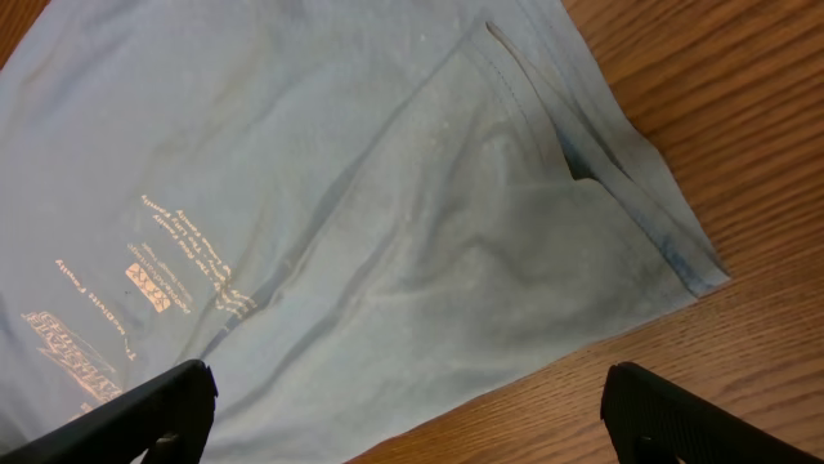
> The T-shirt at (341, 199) is on the left or the right of the end effector?
Left
> The T-shirt: still ahead of the fingertips after they advance 9.2 inches in the direction they face?
No
